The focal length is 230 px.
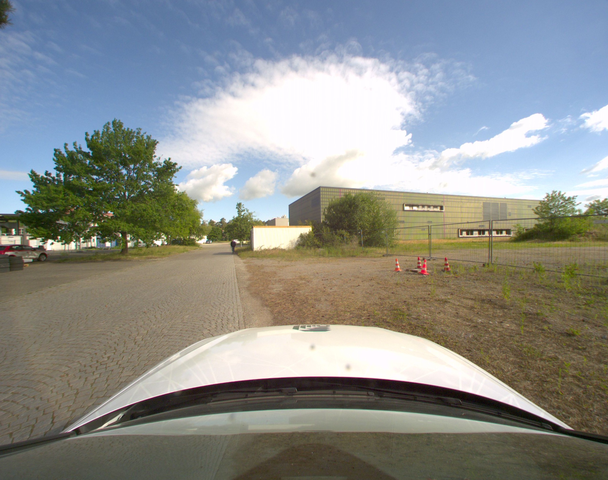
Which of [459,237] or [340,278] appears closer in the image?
[340,278]

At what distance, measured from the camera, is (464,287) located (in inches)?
244

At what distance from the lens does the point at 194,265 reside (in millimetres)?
14006

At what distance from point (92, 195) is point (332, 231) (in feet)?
68.8

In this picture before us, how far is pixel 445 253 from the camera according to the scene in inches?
668

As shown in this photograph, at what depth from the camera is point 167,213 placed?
816 inches

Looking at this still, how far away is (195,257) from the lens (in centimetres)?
2072

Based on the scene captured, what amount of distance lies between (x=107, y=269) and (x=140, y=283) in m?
7.35

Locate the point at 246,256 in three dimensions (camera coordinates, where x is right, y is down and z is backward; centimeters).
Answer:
(-531, 147, -1948)

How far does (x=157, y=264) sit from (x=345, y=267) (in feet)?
43.3

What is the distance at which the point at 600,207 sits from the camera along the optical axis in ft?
152

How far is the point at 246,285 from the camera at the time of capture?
24.3ft

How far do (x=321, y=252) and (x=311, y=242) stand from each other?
5.19 metres

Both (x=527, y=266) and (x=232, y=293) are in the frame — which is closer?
(x=232, y=293)

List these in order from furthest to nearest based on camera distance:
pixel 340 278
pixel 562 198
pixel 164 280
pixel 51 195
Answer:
pixel 562 198, pixel 51 195, pixel 164 280, pixel 340 278

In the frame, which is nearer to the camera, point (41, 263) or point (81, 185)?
point (81, 185)

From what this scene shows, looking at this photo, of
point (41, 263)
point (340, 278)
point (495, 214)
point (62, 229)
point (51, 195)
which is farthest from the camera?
point (495, 214)

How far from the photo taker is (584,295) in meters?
5.22

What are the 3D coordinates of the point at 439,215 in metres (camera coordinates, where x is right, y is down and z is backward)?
(28.11, -4.88, -48.74)

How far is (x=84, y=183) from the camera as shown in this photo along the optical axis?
16675mm

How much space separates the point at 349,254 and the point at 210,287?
11961mm

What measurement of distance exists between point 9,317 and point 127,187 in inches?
629

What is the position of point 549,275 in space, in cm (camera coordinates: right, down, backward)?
(778, 117, -733)
